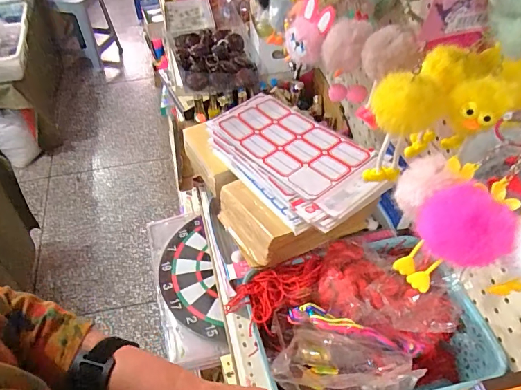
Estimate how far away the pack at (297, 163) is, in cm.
56.0
